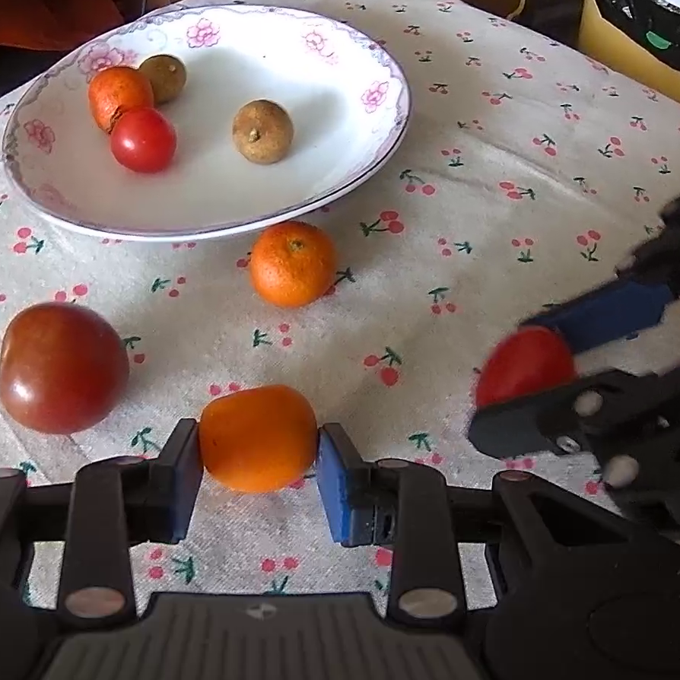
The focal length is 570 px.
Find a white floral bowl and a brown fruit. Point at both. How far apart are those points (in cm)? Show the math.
White floral bowl: at (342, 92), depth ≈ 26.3 cm
Brown fruit: at (262, 130), depth ≈ 23.1 cm
Offset across the image ≈ 5.0 cm
Depth offset = 26.3 − 23.1 = 3.2 cm
Total distance = √(offset across the image² + depth offset²) = √(5.0² + 3.2²) = 5.9 cm
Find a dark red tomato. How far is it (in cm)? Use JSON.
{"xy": [532, 360], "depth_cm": 14.9}
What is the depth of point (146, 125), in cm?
23.0
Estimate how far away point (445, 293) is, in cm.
20.3
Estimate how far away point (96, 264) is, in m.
0.224
